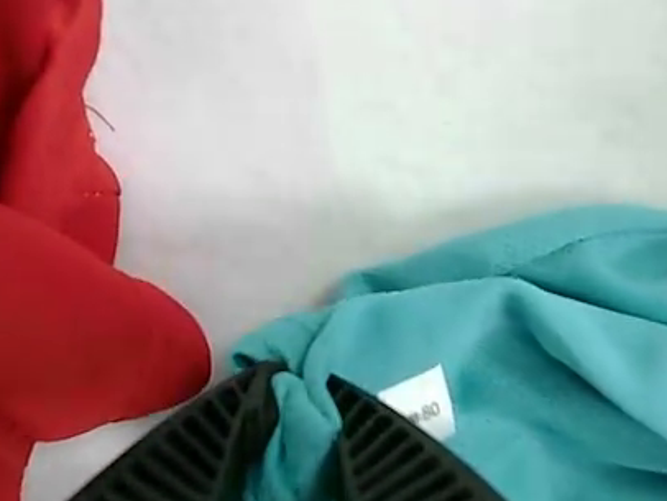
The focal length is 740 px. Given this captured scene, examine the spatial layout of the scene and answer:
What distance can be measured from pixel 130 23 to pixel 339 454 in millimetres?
102

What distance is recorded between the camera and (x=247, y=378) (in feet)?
0.421

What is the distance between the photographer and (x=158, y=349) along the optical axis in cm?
15.2

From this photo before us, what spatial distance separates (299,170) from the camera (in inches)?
6.42

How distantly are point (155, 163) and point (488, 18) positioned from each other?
77mm

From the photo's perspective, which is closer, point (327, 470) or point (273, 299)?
point (327, 470)

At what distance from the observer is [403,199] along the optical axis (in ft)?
0.535

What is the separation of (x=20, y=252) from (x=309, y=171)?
0.062 meters

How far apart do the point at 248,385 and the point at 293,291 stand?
1.70 inches

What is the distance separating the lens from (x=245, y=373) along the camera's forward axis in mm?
129

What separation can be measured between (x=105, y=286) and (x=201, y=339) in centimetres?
2.9

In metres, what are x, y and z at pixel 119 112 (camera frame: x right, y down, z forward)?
(-0.046, -0.030, 0.162)

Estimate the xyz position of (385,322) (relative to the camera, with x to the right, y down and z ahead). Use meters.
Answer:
(0.010, 0.014, 0.147)

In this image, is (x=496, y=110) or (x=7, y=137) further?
(x=496, y=110)

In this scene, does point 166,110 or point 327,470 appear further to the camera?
point 166,110

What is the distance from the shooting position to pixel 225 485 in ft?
0.337

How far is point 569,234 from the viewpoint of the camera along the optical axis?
0.154 m

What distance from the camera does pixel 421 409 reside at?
0.493 feet

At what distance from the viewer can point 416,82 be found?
15.8cm

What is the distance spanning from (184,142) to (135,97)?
14 mm

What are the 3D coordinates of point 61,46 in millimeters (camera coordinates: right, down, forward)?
(-45, -34, 125)
